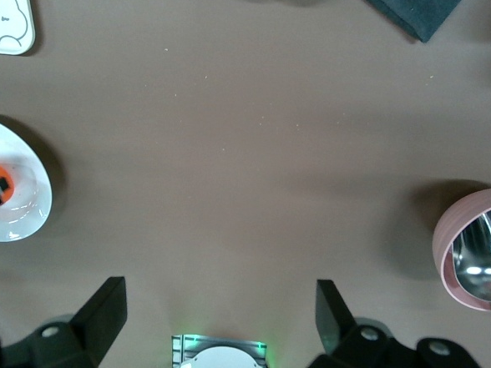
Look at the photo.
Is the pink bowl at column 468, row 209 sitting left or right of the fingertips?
Right

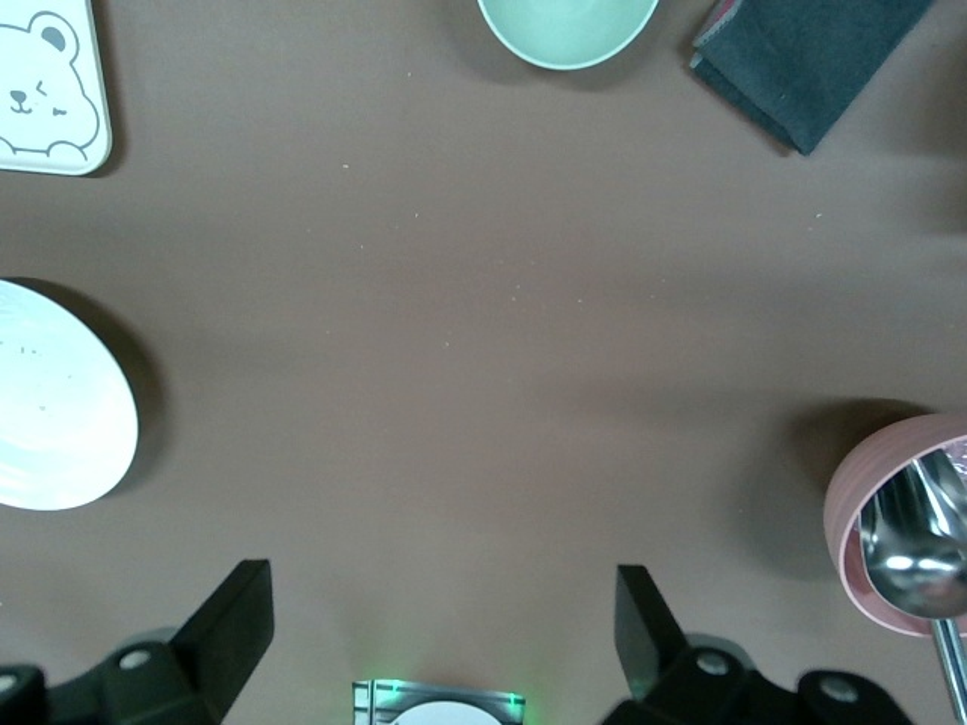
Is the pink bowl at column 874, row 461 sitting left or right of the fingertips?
Right

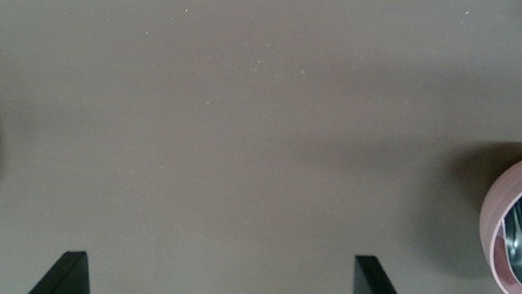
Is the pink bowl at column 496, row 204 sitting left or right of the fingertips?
Right

